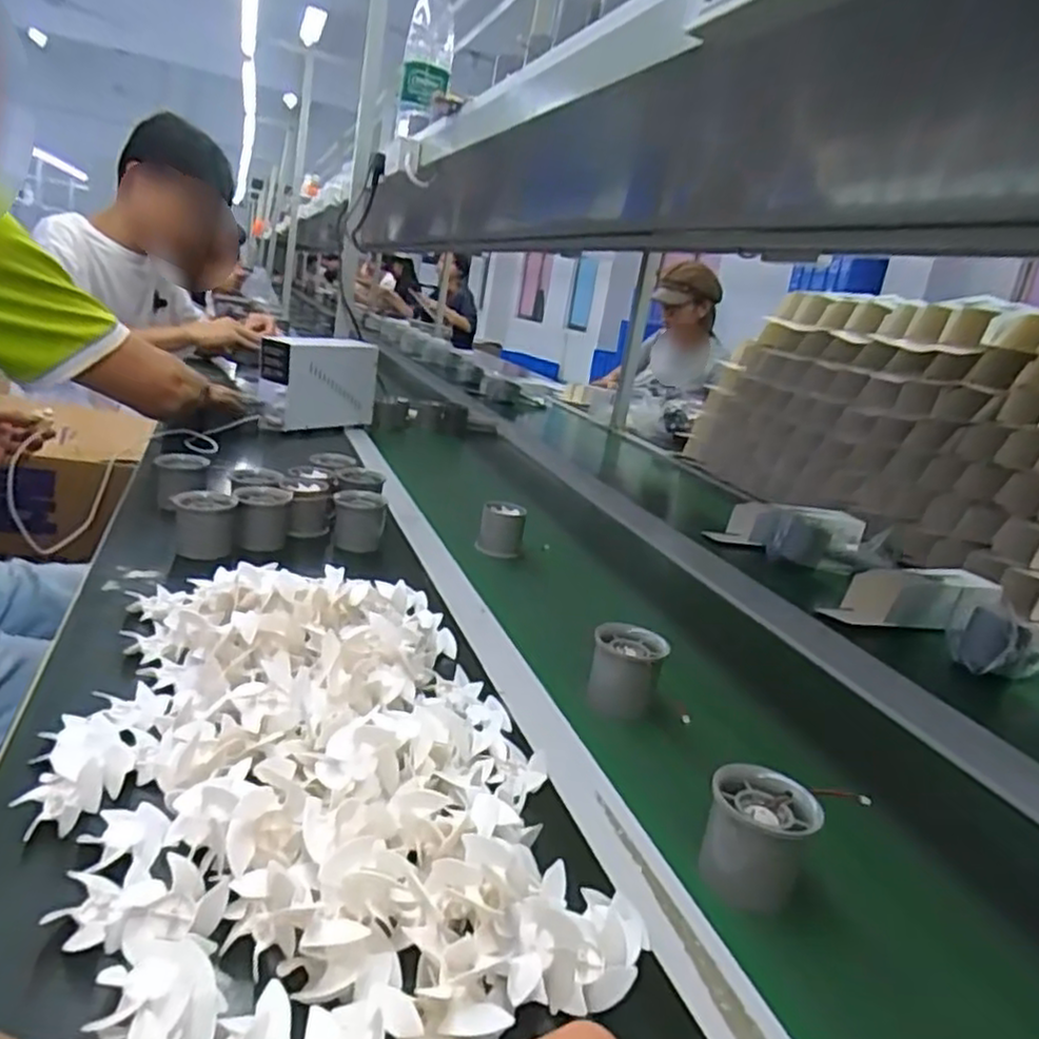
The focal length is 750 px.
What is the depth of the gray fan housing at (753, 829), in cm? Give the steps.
Edges: (785, 775), (724, 903)
Actual span ≈ 7.7 cm
Apparent span = √((785 - 724)² + (903 - 775)²) = 142 px
Depth = focal length × actual span / apparent span = 750 × 7.7 / 142 = 40.7 cm
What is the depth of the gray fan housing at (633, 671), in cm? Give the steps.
Edges: (628, 623), (628, 720)
Actual span ≈ 7.6 cm
Apparent span = 720 - 623 = 97 px
Depth = focal length × actual span / apparent span = 750 × 7.6 / 97 = 58.8 cm
